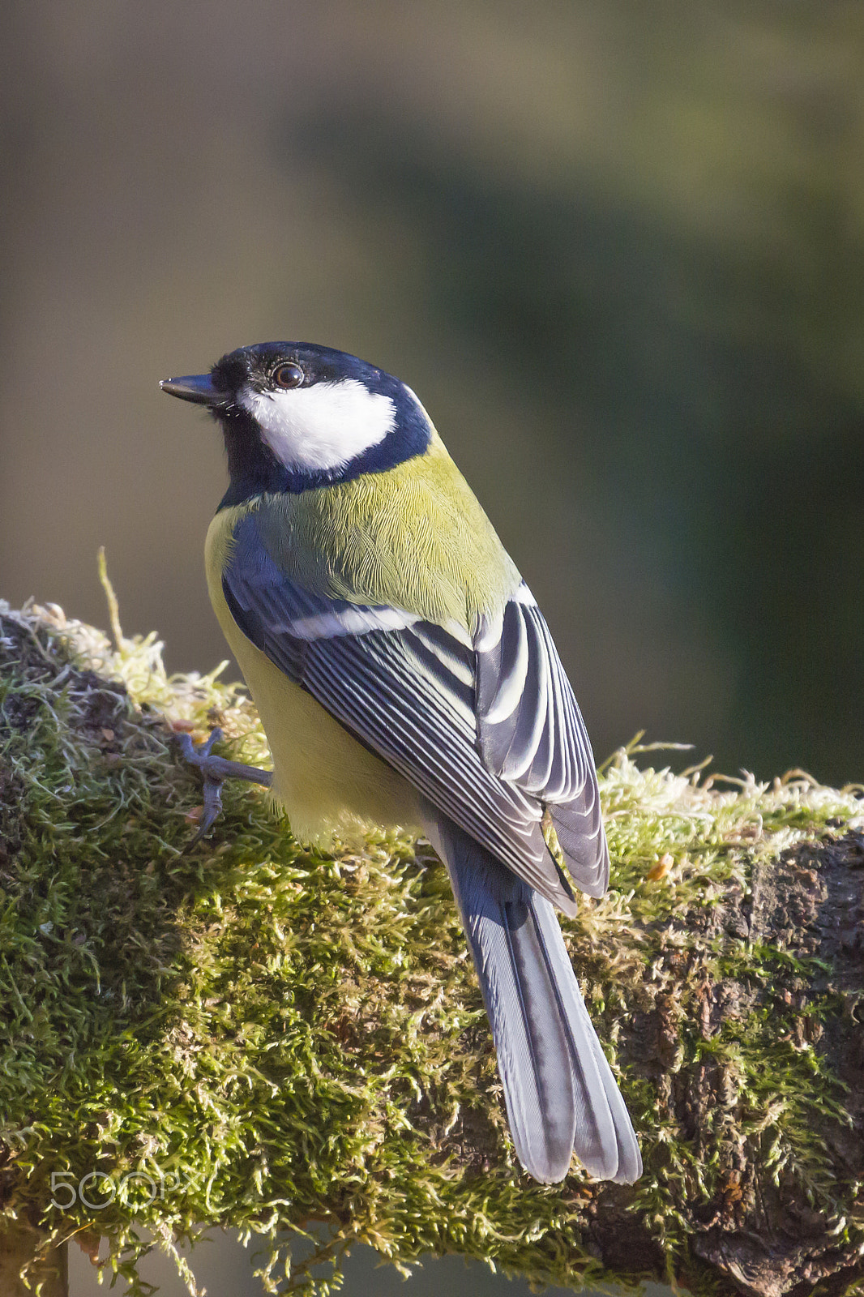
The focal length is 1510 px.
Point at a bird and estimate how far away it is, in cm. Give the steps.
Location: (414, 699)
Opposite edges: (265, 343), (622, 1179)
Apparent size = √((622 - 265)² + (1179 - 343)²) = 909 px
Actual size ≈ 12.8 cm
Depth = focal length · actual size / apparent size = 1510 · 12.8 / 909 = 21.3 cm
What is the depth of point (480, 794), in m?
0.196
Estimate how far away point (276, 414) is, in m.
0.237
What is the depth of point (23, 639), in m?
0.221
